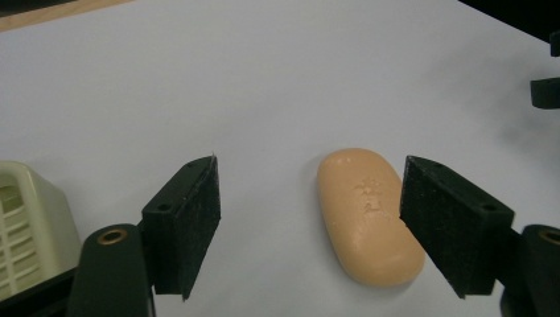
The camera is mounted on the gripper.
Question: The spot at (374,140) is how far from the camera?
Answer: Roughly 230 millimeters.

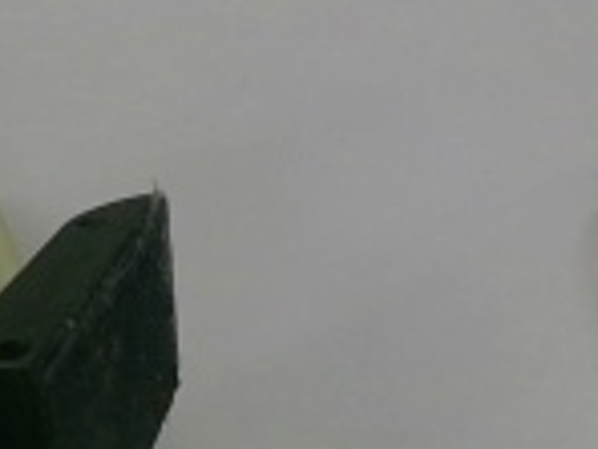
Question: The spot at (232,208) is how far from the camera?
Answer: Roughly 245 millimeters.

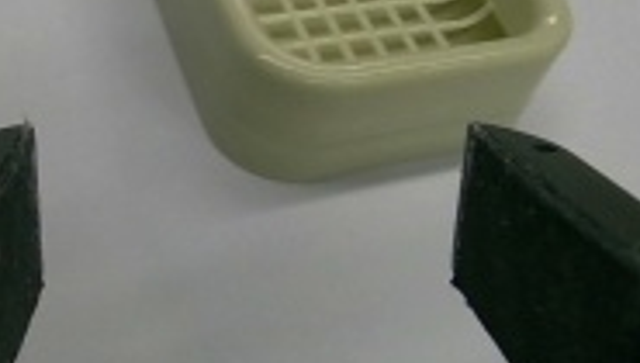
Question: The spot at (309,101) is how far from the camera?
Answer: Roughly 159 millimeters.

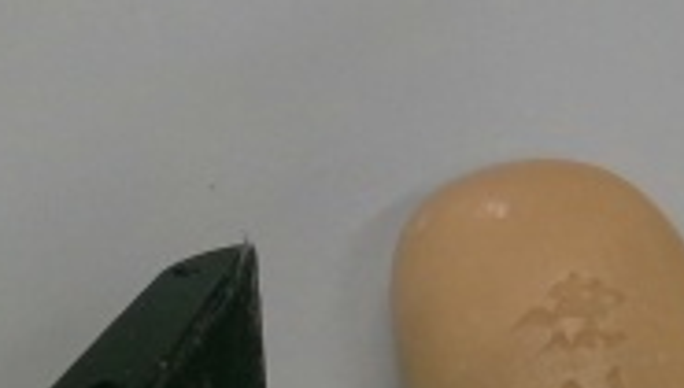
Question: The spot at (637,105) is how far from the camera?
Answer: Roughly 178 millimeters.

